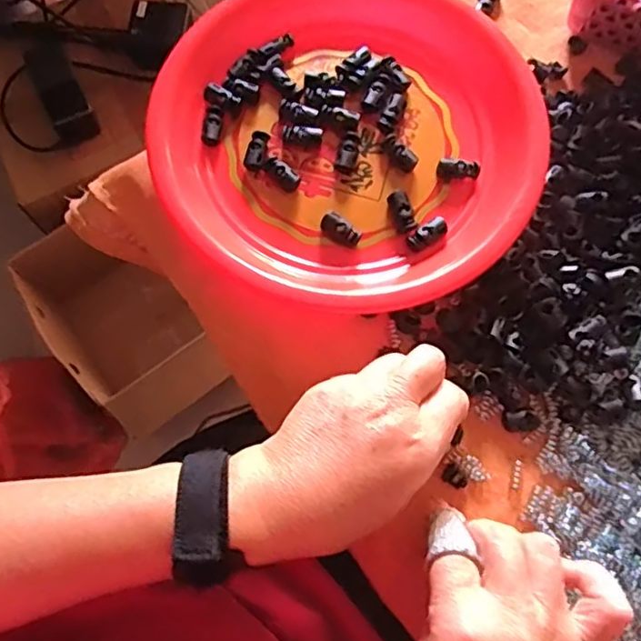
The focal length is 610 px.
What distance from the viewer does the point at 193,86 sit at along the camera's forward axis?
0.417 m

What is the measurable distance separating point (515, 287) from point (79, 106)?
0.600m

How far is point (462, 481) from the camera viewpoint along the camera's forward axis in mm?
378

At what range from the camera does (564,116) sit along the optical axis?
0.445 m

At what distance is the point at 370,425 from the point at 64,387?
660 millimetres

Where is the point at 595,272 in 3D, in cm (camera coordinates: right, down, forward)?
(17.4, -3.1, 40.2)

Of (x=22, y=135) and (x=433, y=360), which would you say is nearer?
(x=433, y=360)

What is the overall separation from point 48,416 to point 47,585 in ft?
1.799

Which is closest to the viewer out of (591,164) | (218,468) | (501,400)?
(218,468)

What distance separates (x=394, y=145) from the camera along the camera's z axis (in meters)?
0.414

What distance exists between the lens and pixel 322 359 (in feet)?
1.316

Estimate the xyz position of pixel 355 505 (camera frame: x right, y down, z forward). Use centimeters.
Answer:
(1.6, 9.1, 30.4)

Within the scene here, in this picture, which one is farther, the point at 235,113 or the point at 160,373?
the point at 160,373

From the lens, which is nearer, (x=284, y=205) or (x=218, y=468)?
(x=218, y=468)

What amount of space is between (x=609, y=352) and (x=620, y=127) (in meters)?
0.159

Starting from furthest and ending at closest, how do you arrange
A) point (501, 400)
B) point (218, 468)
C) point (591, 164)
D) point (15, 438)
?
point (15, 438) > point (591, 164) > point (501, 400) > point (218, 468)

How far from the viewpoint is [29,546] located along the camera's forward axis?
0.279 m

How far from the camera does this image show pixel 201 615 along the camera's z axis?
0.350m

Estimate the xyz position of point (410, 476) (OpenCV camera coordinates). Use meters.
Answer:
(0.044, 0.077, 0.308)

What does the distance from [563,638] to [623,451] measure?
13.1 centimetres

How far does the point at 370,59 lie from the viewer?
1.422 ft

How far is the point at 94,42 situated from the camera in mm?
803

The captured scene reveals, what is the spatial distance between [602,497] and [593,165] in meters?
0.220
